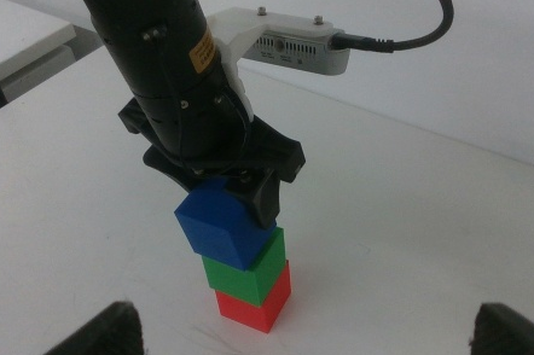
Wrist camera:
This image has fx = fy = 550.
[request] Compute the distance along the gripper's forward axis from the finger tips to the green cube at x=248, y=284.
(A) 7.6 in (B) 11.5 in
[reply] (B) 11.5 in
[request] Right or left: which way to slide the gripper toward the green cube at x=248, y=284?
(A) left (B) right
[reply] (A) left
